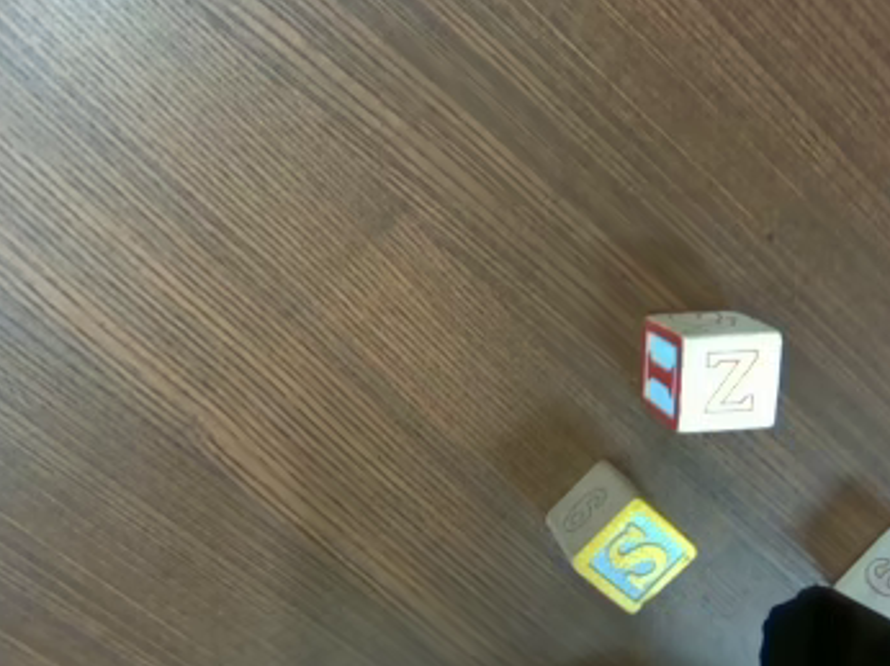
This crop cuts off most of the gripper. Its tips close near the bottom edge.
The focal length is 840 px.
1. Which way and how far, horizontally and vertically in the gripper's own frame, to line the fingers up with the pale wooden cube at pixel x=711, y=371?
95 millimetres right; 44 millimetres down
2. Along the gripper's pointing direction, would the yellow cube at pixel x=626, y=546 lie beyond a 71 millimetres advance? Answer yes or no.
Yes
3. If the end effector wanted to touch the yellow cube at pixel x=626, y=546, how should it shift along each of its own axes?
73 millimetres right; 96 millimetres down; 130 millimetres forward
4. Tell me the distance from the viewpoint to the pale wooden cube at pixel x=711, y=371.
244 millimetres
